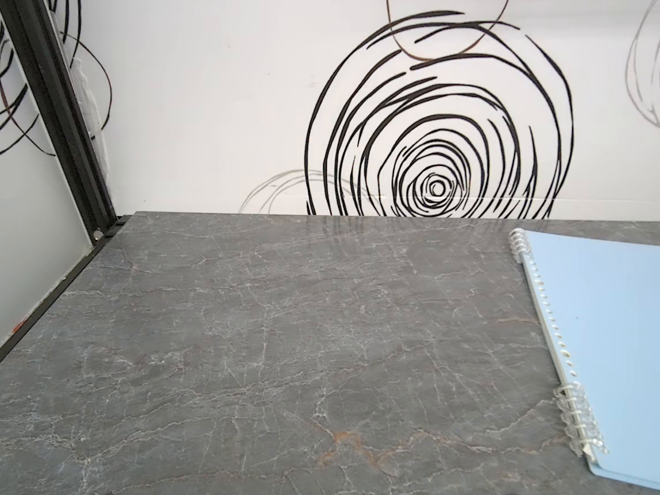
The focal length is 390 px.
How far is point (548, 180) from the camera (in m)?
0.470
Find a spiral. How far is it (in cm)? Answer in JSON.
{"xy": [446, 135], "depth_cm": 45.3}
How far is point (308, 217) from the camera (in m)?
0.463
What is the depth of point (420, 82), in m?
0.427
